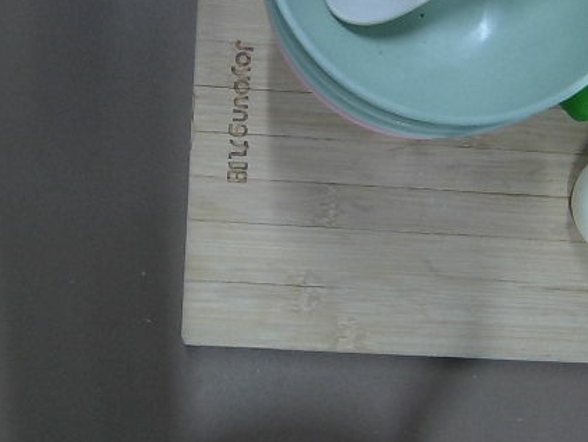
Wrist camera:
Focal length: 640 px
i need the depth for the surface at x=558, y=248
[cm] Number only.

32.9

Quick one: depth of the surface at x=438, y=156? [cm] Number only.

32.1

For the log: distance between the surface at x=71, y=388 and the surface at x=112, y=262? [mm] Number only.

70

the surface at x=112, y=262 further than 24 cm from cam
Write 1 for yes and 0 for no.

1

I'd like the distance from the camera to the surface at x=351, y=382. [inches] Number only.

13.6

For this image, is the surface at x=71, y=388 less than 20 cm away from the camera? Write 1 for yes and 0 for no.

0

